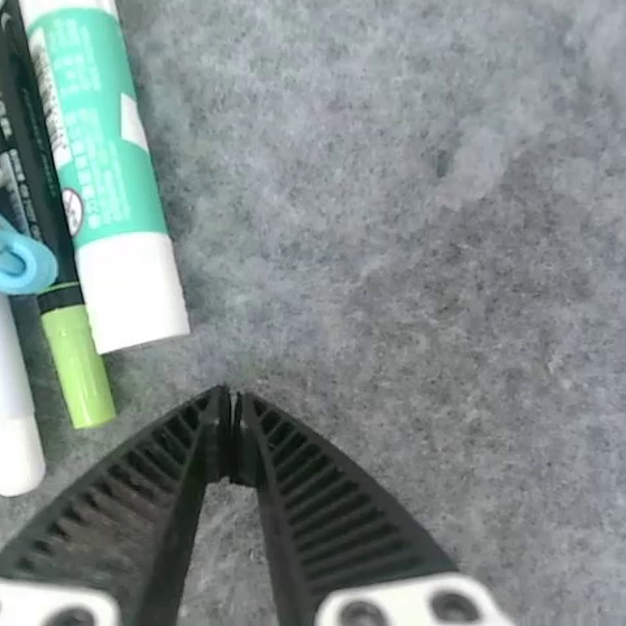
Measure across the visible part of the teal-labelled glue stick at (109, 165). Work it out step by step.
Real span ≈ 1.9 cm
Endpoints: (59, 177), (150, 157)
Apparent span = √((150 - 59)² + (177 - 157)²) = 93 px
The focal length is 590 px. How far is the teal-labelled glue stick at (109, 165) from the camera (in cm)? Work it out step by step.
Distance = focal length · real span / apparent span = 590 · 1.9 / 93 = 12.1 cm
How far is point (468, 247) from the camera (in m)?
0.145
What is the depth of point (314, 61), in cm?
14.5
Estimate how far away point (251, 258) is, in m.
0.139
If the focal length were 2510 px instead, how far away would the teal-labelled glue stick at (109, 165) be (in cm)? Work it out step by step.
Distance = focal length · real span / apparent span = 2510 · 1.9 / 93 = 51.3 cm
